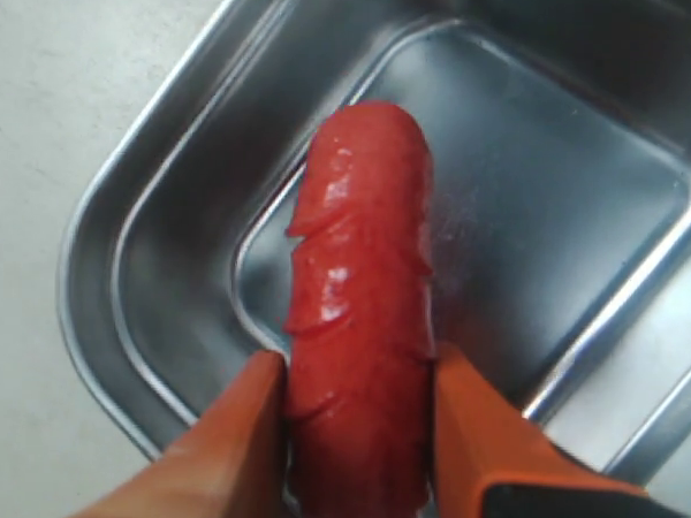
Which is closer: the surface at 293,53, the surface at 358,264? The surface at 358,264
How far away does the surface at 152,80 sit from the point where this was shot, in millimeters? No need to be exact. Spell it out. Two hundred thirteen millimetres
What's the camera-distance offset of the surface at 681,474 beyond the surface at 237,418, in millimeters? No need to be exact. Spell it out. Sixty-eight millimetres
